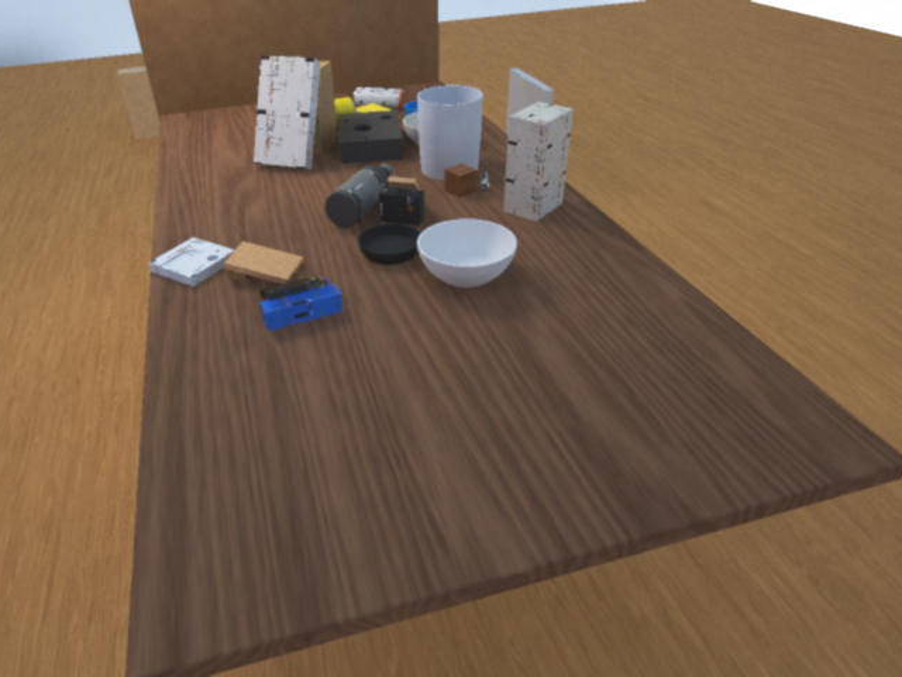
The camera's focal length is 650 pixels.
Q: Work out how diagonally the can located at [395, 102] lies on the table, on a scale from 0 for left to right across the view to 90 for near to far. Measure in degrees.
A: 16°
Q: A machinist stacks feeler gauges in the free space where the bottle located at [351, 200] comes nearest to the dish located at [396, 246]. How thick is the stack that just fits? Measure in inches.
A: 1.8 inches
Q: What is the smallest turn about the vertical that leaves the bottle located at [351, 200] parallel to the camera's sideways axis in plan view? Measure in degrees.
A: 70°
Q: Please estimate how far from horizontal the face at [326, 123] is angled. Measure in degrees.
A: 89°
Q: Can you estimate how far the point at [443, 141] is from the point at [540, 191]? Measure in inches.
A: 10.1 inches
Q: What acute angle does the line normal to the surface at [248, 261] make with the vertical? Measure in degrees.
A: 11°
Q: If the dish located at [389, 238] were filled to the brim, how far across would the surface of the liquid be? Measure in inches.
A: 4.2 inches
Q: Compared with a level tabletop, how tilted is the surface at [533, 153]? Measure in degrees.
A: 90°
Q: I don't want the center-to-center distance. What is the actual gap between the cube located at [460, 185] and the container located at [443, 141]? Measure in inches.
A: 0.9 inches
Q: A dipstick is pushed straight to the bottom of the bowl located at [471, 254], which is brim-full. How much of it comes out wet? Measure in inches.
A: 2.0 inches
